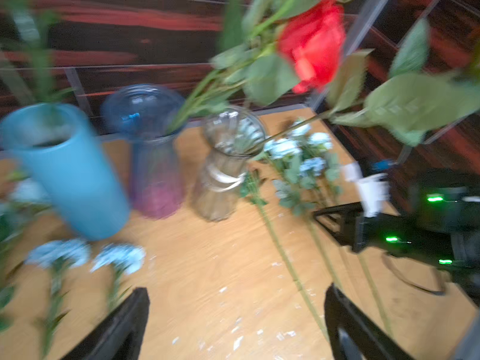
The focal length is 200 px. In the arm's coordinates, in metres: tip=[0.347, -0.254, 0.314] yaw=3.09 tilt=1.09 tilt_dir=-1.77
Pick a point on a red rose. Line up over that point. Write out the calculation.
Red rose: pixel (314, 43)
Spot straight below the gripper: (182, 320)
Gap right in the picture ≈ 0.055 m
Gap up in the picture ≈ 0.167 m
Picture right, in the arm's axes = (cos(yaw), sin(yaw)) = (cos(3.09), sin(3.09)) = (-0.999, 0.052)
Picture up, in the arm's axes = (-sin(yaw), cos(yaw)) = (-0.052, -0.999)
Move = gap right * picture right + gap up * picture up = 0.055 * (-0.999, 0.052) + 0.167 * (-0.052, -0.999) = (-0.064, -0.164) m
New position = tip + move = (0.347, -0.254) + (-0.064, -0.164) = (0.283, -0.418) m
Distance to move = sqrt((-0.064)^2 + (-0.164)^2) = 0.176 m
Lined up before moving (within 0.02 m)? 0.176 >= 0.02, so no
